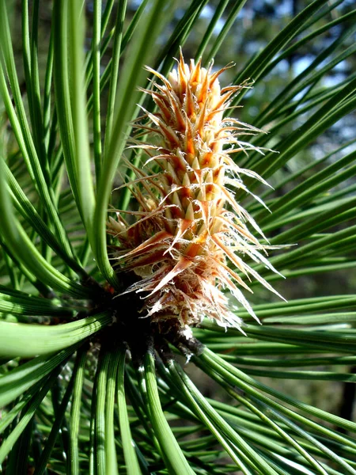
Q1. From end to end, how long is the young pine cone at pixel (190, 204)?
A1. It measures roughly 4.2cm.

